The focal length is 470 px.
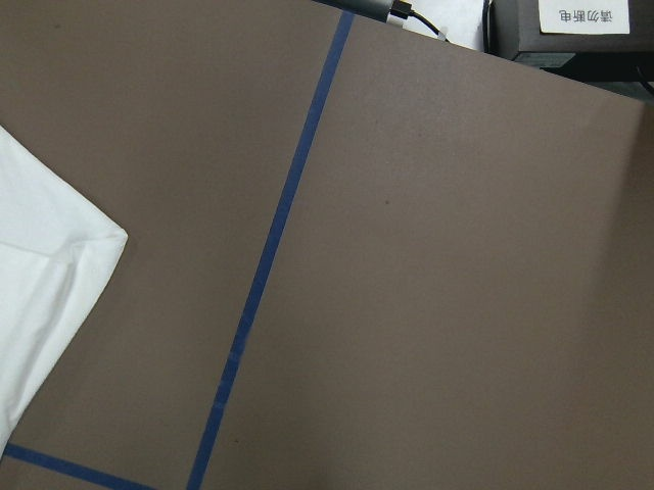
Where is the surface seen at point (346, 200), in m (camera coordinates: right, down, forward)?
(0.015, -0.034, 0.369)

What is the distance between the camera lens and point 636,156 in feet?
1.227

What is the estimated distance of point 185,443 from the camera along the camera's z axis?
35.7 centimetres

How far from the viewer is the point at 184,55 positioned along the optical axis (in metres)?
0.374

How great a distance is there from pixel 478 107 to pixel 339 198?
13.2cm

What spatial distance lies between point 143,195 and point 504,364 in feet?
1.012

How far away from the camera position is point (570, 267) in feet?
1.210

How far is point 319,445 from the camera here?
1.176 ft

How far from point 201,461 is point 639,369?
1.126ft

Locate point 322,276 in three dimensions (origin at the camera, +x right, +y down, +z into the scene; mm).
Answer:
(-5, 25, 366)

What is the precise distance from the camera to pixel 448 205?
370 mm

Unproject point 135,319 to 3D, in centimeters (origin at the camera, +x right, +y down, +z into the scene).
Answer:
(-14.8, 5.8, 36.2)

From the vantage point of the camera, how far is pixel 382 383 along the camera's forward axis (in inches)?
14.24

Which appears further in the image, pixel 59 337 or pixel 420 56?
pixel 420 56

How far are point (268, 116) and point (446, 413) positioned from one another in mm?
268

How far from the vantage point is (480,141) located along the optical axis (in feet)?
1.224

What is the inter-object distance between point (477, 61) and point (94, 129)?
0.307 m

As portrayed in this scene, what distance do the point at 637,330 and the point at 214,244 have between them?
336 millimetres

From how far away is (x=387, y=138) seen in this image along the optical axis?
0.372 meters
